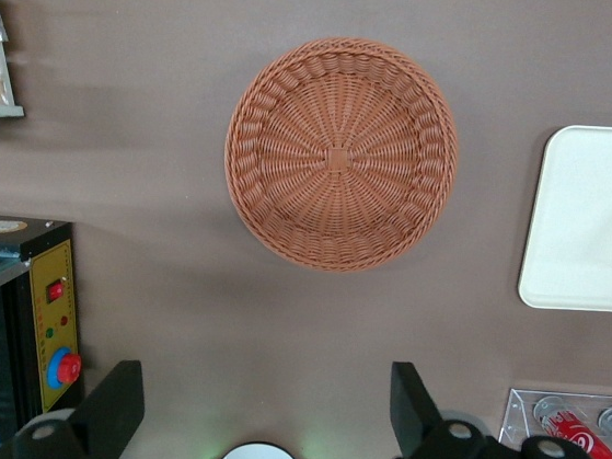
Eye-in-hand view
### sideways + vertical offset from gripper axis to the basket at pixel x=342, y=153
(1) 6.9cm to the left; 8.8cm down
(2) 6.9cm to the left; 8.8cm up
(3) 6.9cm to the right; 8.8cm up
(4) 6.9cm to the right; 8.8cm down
3

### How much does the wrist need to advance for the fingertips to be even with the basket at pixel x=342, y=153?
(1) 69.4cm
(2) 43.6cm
2

